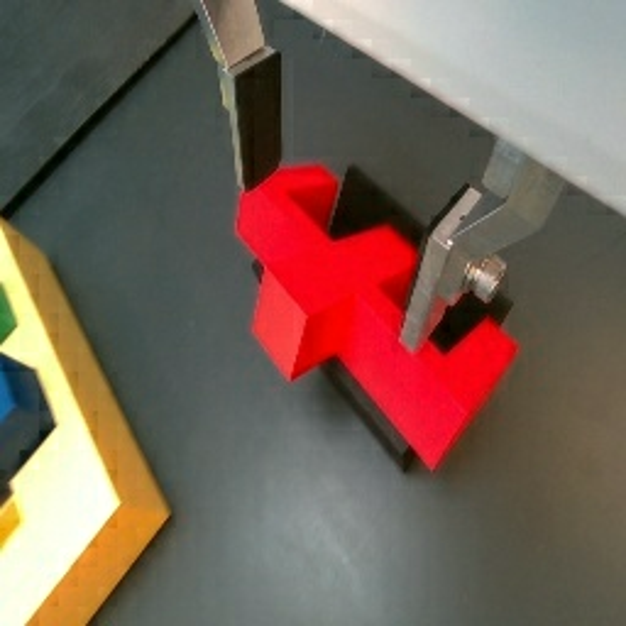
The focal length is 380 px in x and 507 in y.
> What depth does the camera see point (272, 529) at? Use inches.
9.0 in.
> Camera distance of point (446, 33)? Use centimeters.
6.5 cm.
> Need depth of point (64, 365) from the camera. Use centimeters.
24.3 cm.
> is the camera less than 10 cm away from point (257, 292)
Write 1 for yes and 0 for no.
0
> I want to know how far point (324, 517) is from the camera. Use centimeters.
22.4 cm.
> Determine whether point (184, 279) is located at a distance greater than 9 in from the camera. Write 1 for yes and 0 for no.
1
